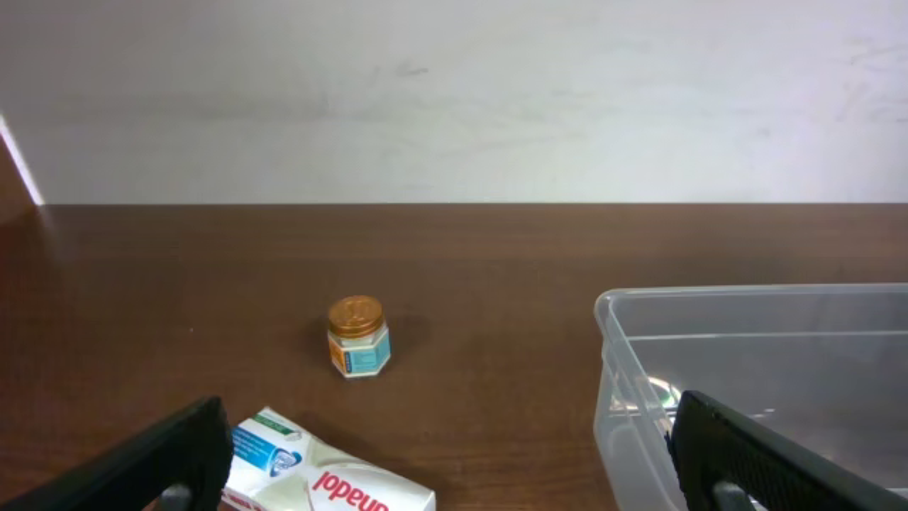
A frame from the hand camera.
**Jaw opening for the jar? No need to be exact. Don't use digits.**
Four centimetres

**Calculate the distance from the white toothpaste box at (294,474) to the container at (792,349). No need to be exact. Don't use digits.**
Thirty-one centimetres

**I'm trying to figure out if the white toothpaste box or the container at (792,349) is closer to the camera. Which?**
The white toothpaste box

